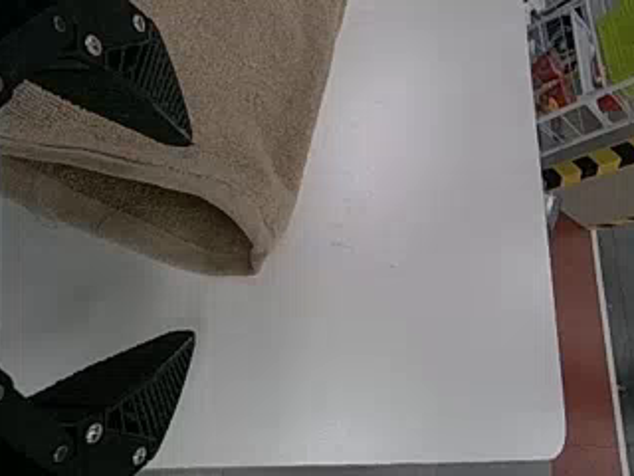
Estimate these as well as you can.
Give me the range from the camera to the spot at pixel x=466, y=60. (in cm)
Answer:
roughly 47.5 cm
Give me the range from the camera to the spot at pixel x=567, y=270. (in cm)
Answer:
roughly 252.4 cm
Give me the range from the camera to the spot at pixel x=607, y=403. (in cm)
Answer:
roughly 240.7 cm
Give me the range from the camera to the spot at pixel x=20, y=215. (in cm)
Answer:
roughly 19.6 cm
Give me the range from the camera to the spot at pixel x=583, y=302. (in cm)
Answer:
roughly 254.6 cm
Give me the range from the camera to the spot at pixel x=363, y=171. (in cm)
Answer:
roughly 33.1 cm
